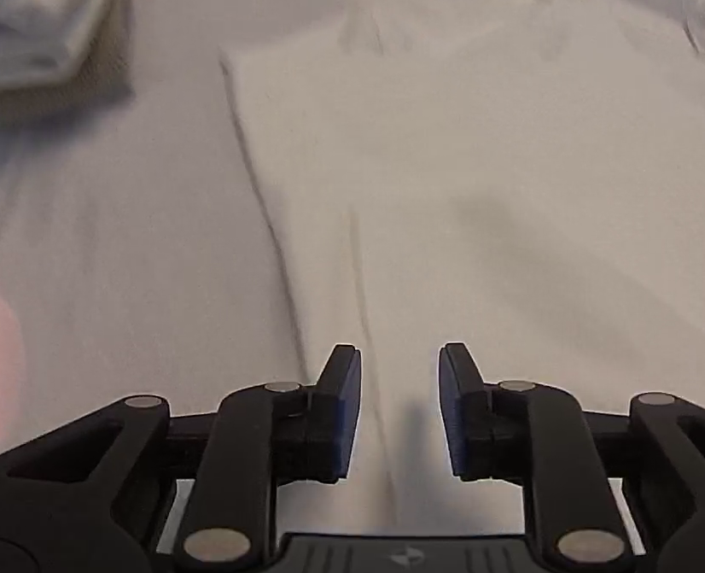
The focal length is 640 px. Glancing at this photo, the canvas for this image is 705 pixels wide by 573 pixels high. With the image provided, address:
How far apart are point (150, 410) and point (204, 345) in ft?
0.399

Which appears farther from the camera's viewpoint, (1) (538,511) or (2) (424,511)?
(2) (424,511)

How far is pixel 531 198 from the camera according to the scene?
26.2 cm

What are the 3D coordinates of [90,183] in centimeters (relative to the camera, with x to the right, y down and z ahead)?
(-10.1, -3.7, 22.8)

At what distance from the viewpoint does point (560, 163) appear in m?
0.273

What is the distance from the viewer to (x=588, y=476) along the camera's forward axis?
7.4 cm

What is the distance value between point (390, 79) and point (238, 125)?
72 mm

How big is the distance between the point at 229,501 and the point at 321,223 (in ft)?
0.571

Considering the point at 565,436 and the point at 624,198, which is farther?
the point at 624,198

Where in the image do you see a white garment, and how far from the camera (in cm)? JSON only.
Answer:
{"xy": [573, 185], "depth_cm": 26.9}

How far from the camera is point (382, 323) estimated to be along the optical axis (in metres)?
0.230

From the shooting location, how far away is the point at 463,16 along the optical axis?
0.961 ft

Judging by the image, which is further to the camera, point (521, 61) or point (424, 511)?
point (521, 61)

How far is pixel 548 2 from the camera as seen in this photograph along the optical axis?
305 mm

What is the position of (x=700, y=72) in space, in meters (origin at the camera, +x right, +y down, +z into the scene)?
(0.206, -0.124, 0.324)

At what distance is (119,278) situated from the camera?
8.56 inches

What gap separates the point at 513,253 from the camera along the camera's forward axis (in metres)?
0.250

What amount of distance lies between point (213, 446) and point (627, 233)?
0.233 metres
